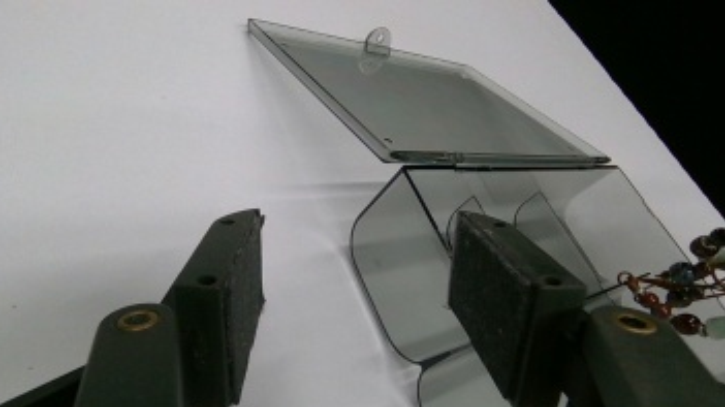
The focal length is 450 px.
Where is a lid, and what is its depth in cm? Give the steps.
Position in the image: (430, 114)
Edge pixels: (255, 37), (539, 165)
Size in pixels = √((539 - 255)² + (165 - 37)²) = 312 px
Real size ≈ 14.8 cm
Distance = focal length · real size / size in pixels = 450 · 14.8 / 312 = 21.3 cm
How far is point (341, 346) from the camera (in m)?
0.159
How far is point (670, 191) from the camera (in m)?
0.435
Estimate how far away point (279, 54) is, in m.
0.207
